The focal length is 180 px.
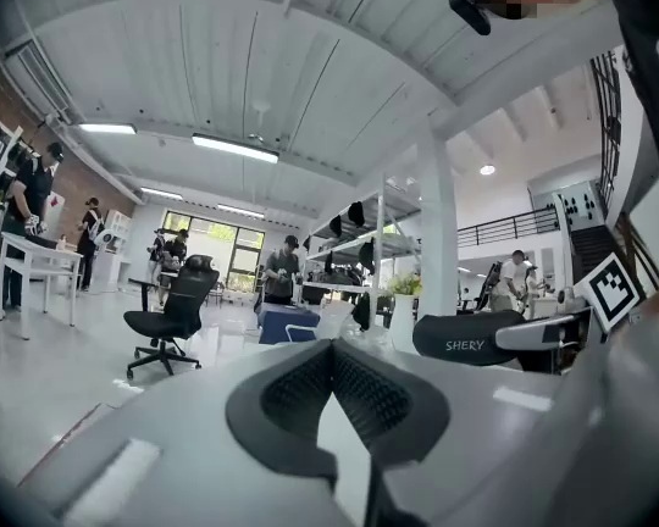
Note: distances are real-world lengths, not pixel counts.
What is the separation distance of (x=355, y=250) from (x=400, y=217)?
66.0 cm

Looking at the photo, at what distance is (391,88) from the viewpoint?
136.8 cm

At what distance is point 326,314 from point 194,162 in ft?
12.769

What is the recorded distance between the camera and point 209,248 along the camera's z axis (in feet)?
14.617

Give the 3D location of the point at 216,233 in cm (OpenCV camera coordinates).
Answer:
(-308.7, -78.4, 455.3)

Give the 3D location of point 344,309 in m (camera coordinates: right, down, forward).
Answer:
(0.124, 0.378, 1.492)

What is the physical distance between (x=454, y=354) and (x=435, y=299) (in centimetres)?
130.7

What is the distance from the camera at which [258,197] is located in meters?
4.319

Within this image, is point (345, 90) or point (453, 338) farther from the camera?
point (345, 90)

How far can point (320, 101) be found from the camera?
5.457 feet

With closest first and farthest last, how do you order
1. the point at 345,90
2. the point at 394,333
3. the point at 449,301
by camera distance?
the point at 394,333
the point at 449,301
the point at 345,90

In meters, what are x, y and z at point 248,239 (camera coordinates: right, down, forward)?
(-2.255, -0.644, 4.854)

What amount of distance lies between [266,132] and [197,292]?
2.276 meters

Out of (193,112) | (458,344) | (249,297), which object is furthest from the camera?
(249,297)

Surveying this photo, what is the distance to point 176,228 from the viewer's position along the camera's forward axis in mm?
4198

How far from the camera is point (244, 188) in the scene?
396.7cm

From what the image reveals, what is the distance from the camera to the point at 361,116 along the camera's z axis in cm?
181.1

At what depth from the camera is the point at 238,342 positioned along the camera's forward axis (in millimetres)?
2666

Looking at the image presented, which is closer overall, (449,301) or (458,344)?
(458,344)

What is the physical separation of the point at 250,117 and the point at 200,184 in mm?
2799

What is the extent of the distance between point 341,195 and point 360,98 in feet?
7.001

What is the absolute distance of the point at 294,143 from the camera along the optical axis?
2.413m

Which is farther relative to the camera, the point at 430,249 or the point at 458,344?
the point at 430,249
